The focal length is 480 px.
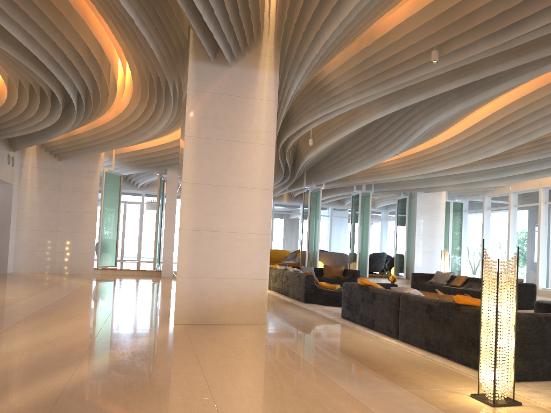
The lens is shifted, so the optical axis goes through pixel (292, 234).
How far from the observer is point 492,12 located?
517 cm

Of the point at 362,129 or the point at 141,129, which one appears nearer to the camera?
the point at 141,129

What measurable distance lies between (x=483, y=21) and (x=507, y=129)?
5.13 metres

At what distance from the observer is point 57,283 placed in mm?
11476

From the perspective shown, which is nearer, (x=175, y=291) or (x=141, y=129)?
(x=175, y=291)

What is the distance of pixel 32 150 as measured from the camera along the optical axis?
14.7m

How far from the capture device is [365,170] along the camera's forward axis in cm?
1587

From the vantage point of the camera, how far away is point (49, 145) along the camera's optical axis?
1437 centimetres

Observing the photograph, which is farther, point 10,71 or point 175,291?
point 10,71

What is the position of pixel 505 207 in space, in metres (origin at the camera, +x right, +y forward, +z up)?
(7.70, 17.21, 0.94)

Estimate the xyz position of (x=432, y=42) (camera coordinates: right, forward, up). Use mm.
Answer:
(1759, 5958, 2390)

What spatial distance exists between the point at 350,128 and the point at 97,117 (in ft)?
19.6

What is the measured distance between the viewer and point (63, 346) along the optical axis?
466 centimetres

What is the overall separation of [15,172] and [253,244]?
11.0 m

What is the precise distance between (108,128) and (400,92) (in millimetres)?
7379

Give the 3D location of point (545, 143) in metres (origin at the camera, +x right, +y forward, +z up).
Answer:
(5.77, 10.84, 2.05)

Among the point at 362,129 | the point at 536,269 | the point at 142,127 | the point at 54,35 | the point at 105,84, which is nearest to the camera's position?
the point at 54,35

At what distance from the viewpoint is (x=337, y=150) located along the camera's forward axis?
13915mm

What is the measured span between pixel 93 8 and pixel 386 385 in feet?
19.1

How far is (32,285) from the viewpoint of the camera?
419 inches

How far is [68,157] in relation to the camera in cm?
1448

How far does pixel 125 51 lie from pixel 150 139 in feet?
16.9

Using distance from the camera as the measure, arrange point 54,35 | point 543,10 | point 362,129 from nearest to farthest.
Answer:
point 543,10 → point 54,35 → point 362,129
